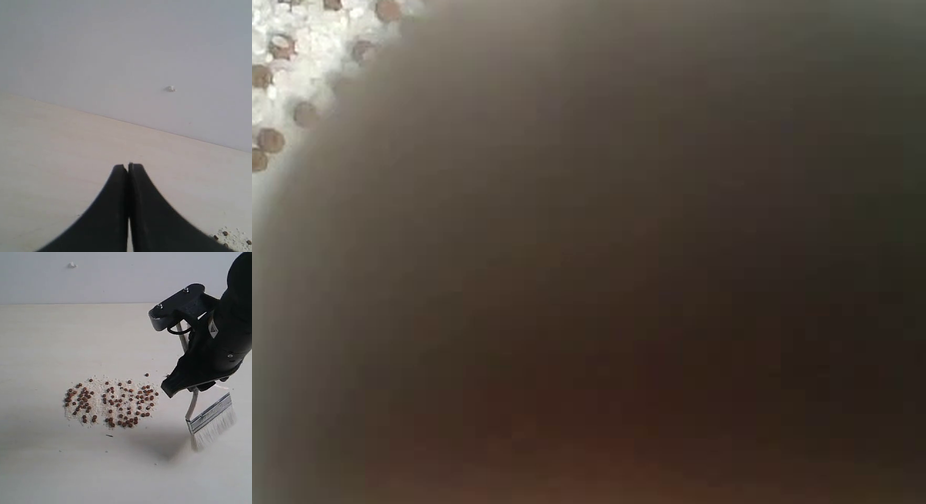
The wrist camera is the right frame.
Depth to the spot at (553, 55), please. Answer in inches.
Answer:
9.8 inches.
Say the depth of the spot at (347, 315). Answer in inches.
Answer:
9.5 inches.
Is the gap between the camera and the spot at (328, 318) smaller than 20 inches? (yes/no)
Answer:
Yes.
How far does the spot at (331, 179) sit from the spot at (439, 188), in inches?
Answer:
1.3 inches.
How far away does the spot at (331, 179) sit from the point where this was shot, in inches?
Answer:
9.5 inches.
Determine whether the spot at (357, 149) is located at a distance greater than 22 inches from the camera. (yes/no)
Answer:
No.
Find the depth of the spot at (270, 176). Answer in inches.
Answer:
9.3 inches.
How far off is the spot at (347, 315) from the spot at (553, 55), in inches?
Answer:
4.3 inches.
